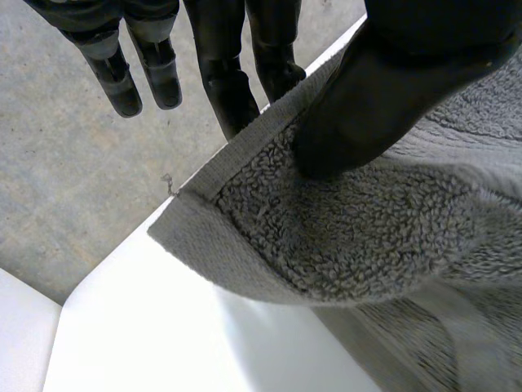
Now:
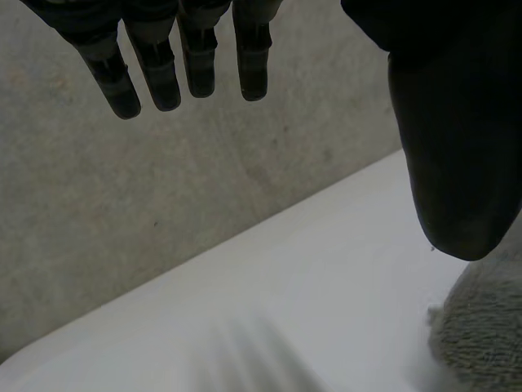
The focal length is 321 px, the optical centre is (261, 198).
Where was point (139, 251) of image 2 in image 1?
[160, 156]
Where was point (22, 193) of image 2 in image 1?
[7, 119]
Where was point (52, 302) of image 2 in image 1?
[89, 232]
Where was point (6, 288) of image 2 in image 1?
[35, 230]
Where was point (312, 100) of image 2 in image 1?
out of view
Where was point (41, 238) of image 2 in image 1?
[50, 166]
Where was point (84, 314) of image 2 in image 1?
[126, 235]
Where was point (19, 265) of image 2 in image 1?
[39, 202]
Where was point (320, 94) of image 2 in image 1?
out of view
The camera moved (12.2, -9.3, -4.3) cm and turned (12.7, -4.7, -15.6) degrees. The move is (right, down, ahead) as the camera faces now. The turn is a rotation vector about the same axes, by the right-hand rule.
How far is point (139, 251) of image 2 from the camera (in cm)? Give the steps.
Match in image 1: (160, 156)
Lens distortion: small
Without the rotation = (160, 156) rotated by (-12.7, 4.7, 15.6) degrees = (194, 205)
Shift in x = 194 - 139 = 55 px
Pixels from centre = 194 - 261 = -67 px
Depth = (focal length * move right - pixels from centre * move ahead) / shift = (321 * 12.2 - (-67) * (-4.3)) / 55 = (3916.2 - 288.1) / 55 = 3628.1 / 55 = 66.0 cm
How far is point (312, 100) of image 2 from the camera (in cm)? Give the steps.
Match in image 1: out of view, so can't triangulate
Depth by eye ≈ 74.3 cm
